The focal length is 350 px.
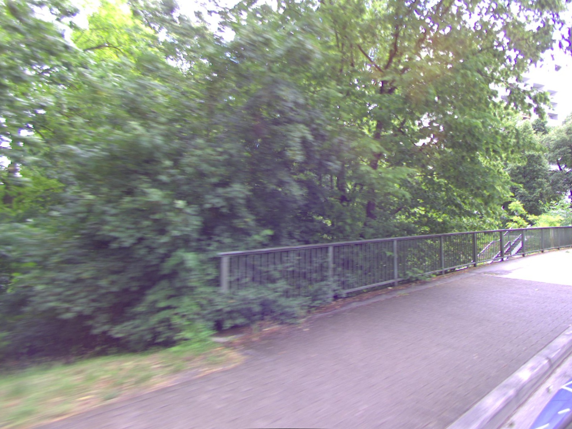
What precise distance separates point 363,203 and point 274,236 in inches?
160

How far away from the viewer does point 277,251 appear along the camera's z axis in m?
5.32

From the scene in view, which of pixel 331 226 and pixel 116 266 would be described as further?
pixel 331 226

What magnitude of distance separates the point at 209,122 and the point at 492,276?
7.03 meters

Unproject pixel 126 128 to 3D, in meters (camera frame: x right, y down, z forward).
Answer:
(-1.93, -1.00, 4.29)

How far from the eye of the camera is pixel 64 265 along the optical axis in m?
5.39

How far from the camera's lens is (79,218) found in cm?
551

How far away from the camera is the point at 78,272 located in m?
5.16

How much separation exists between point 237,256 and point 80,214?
7.61 ft

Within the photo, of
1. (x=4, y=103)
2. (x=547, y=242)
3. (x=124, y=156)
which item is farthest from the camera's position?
(x=547, y=242)

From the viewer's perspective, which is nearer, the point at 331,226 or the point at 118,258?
the point at 118,258

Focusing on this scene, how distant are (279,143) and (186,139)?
2.04 m

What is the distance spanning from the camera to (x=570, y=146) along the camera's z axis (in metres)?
42.0

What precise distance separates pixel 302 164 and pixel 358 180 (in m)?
1.33

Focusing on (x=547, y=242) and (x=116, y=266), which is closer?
(x=116, y=266)

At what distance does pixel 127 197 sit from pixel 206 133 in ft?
5.79

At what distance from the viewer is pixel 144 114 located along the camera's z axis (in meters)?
4.91

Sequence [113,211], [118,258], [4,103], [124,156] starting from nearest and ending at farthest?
[113,211] < [124,156] < [118,258] < [4,103]

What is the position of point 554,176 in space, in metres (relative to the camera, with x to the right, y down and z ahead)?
(30.38, -4.12, 39.92)

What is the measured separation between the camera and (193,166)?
456cm

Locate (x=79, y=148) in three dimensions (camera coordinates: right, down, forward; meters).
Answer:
(-2.80, -0.86, 4.83)

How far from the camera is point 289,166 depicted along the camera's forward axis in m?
6.04

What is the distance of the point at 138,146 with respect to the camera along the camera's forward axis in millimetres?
4487
